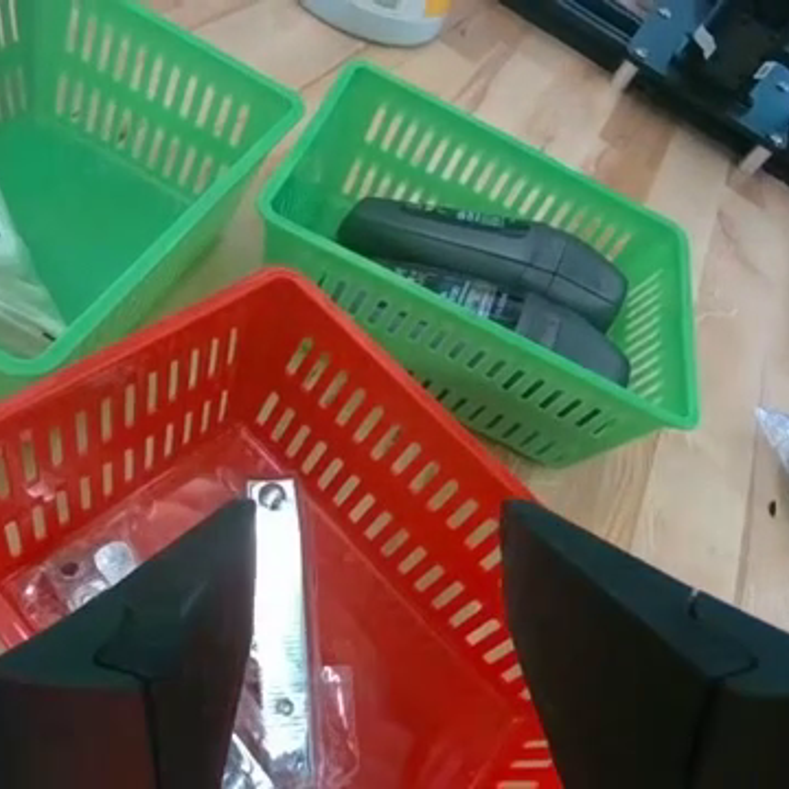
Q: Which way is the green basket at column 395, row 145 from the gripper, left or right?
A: right
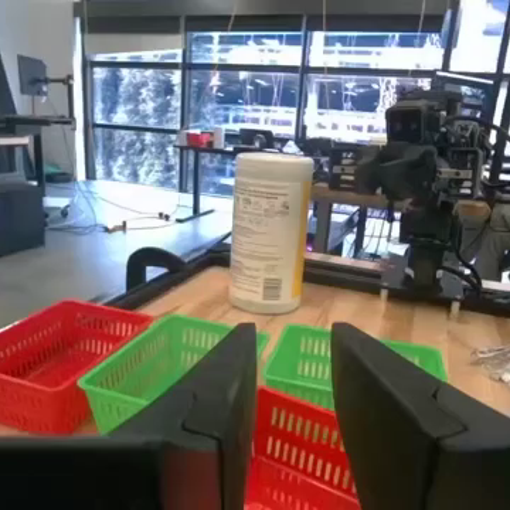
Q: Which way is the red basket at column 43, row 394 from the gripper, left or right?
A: left
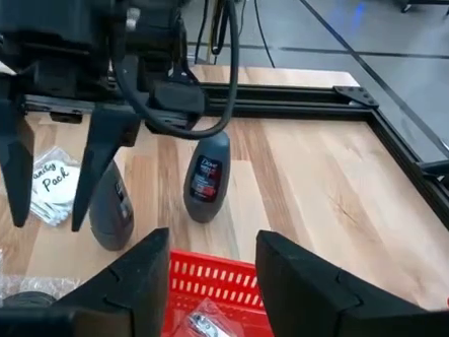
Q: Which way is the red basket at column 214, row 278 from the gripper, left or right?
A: right
